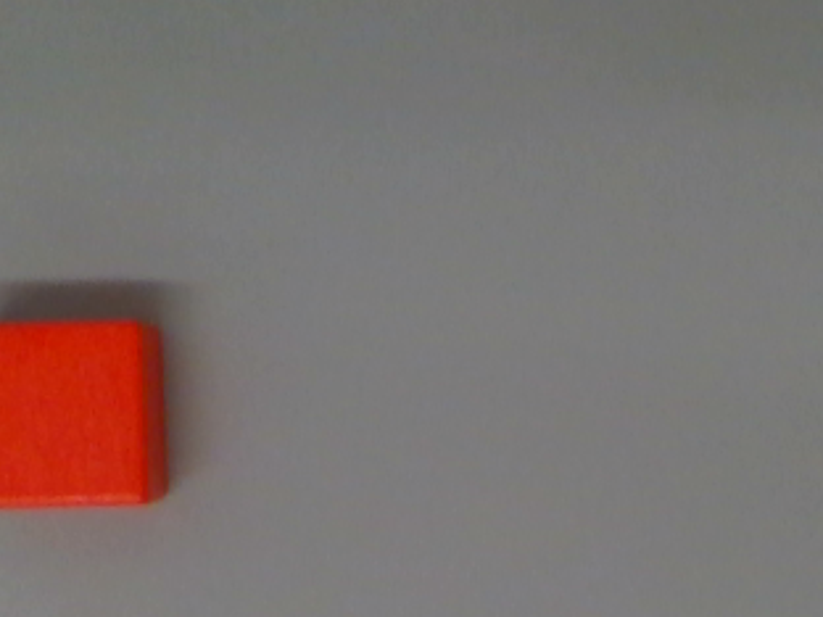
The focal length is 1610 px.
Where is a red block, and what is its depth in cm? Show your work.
Pixel: (61, 415)
Opposite edges: (60, 320), (60, 507)
Span in the image = 507 - 320 = 187 px
True span ≈ 4.5 cm
Distance from the camera = focal length · true span / span in the image = 1610 · 4.5 / 187 = 38.7 cm
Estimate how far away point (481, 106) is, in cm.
40.1
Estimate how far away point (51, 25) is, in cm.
40.4
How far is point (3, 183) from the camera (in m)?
0.405
